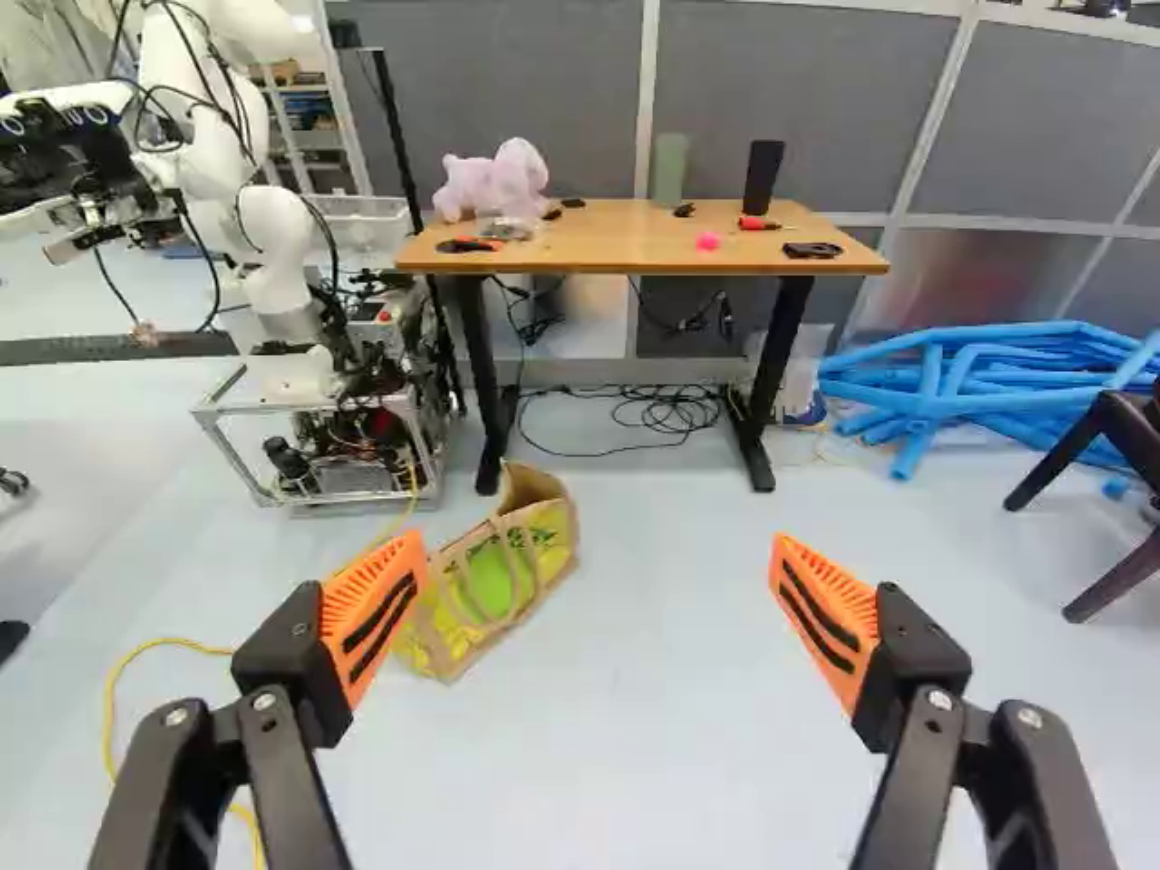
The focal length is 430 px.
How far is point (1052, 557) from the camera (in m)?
1.205
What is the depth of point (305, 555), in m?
1.187
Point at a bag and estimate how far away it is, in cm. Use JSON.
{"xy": [490, 579], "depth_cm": 95.5}
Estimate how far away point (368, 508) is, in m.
1.319
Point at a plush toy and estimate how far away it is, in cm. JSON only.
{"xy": [484, 185], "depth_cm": 108.5}
